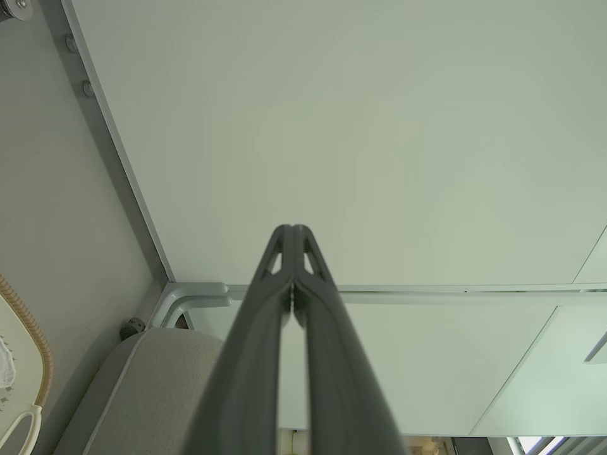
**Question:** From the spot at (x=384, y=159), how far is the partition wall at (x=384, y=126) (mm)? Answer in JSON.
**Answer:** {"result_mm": 73}

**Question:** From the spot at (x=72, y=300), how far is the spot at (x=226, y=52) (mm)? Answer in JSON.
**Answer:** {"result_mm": 586}

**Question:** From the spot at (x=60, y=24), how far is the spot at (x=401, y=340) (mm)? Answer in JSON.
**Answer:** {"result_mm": 1232}

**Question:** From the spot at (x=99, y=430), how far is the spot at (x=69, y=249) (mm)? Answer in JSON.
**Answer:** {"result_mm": 346}

